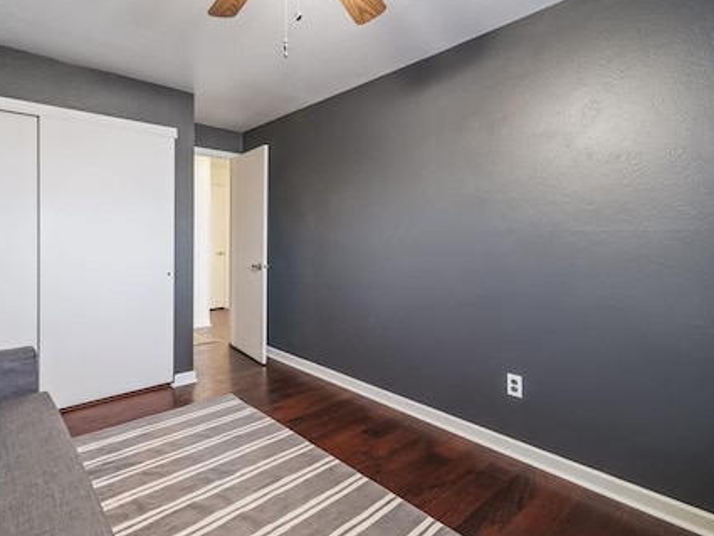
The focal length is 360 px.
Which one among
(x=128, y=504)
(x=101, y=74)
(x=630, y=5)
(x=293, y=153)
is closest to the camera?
(x=128, y=504)

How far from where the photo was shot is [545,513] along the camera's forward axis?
6.17 feet

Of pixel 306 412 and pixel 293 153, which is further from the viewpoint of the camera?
pixel 293 153

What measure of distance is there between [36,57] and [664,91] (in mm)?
3392

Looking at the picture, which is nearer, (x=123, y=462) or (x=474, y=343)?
(x=123, y=462)

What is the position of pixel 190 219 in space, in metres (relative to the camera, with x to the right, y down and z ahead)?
(-1.39, -0.41, 2.75)

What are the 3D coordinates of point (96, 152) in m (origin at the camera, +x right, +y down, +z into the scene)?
(-1.84, -0.81, 2.18)

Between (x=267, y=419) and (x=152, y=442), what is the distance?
700 mm

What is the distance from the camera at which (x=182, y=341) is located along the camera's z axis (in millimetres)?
2794

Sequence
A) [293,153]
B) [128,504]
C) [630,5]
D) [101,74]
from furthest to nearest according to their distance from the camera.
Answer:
[293,153] → [101,74] → [630,5] → [128,504]

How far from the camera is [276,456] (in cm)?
199

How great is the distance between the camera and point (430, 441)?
2361 mm

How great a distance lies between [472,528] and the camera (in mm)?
1717

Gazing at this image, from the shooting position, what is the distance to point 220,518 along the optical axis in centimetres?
153

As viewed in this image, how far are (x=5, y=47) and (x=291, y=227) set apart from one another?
2.42m

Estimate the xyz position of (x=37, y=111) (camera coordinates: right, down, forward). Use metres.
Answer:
(-2.05, -1.00, 1.89)

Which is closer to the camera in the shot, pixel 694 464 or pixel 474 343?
pixel 694 464

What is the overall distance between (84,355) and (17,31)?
206 cm

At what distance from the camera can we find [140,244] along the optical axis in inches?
97.0

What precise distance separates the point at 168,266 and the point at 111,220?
1.78 feet

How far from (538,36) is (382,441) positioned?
2373 millimetres

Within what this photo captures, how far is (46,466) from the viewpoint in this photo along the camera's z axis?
1.07 metres

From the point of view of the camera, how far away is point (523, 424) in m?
2.25
